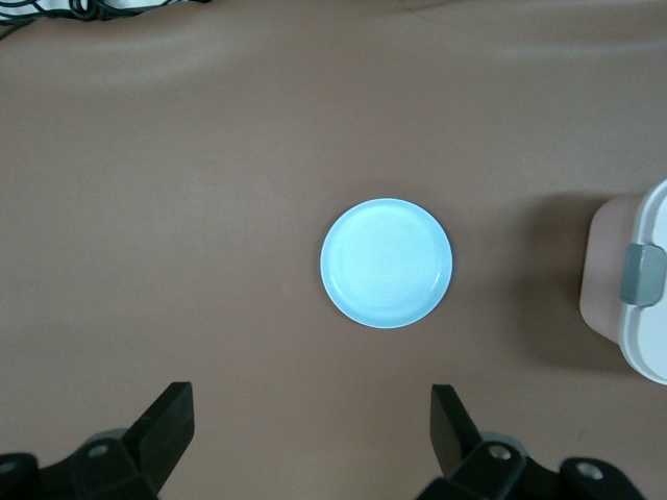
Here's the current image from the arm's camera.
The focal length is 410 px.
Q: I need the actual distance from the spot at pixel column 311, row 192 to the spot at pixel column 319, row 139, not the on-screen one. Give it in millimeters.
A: 77 millimeters
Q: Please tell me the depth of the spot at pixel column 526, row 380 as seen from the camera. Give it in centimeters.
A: 59.9 centimeters
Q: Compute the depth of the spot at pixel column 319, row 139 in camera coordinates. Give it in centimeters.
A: 58.3 centimeters
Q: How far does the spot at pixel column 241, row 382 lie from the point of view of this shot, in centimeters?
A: 61.9 centimeters
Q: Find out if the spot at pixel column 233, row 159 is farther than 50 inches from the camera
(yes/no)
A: No
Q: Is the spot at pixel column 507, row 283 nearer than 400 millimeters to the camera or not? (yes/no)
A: No
